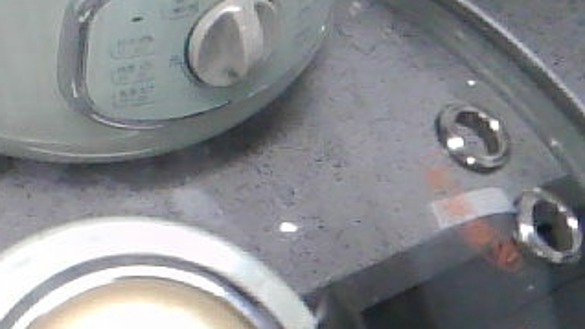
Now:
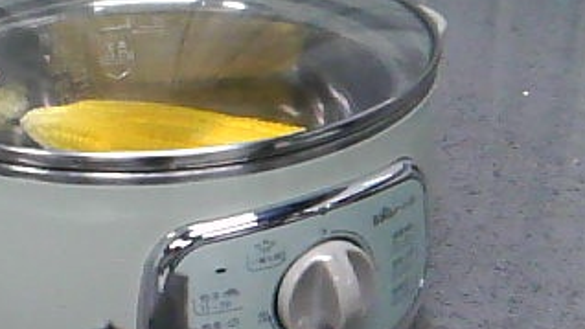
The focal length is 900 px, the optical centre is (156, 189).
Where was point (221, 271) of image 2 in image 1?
[138, 19]
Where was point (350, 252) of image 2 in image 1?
[258, 4]
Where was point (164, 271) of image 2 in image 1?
[85, 14]
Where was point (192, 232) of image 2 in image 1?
out of view
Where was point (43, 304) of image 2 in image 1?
out of view
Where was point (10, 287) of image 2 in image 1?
out of view
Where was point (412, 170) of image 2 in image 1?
out of view
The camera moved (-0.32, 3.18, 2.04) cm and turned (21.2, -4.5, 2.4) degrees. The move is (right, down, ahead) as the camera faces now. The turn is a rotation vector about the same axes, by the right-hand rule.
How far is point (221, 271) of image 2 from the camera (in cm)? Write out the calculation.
Match in image 1: (138, 19)
Lens distortion: small
Without the rotation = (138, 19) rotated by (-21.2, 4.5, -2.4) degrees = (209, 355)
Shift in y = 355 - 271 = 84 px
Pixels from centre = 355 - 189 = 166 px
Depth = (focal length * move down - pixels from centre * move ahead) / shift = (900 * 3.18 - 166 * 2.04) / 84 = (2862 - 338.64) / 84 = 2523.36 / 84 = 30.0 cm
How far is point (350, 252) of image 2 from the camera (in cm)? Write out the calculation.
Match in image 1: (258, 4)
Lens distortion: small
Without the rotation = (258, 4) rotated by (-21.2, 4.5, -2.4) degrees = (329, 335)
Shift in y = 335 - 252 = 83 px
Pixels from centre = 335 - 189 = 146 px
Depth = (focal length * move down - pixels from centre * move ahead) / shift = (900 * 3.18 - 146 * 2.04) / 83 = (2862 - 297.84) / 83 = 2564.16 / 83 = 30.9 cm
